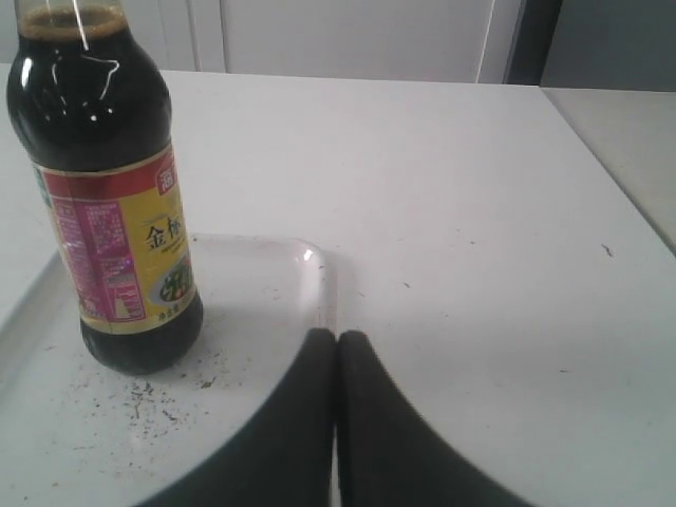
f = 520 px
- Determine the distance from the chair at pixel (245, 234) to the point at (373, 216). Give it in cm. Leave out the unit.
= Not in this picture
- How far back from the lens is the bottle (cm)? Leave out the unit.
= 23.0
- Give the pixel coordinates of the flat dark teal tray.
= Flat dark teal tray not found
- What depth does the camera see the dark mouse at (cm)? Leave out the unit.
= Not in frame
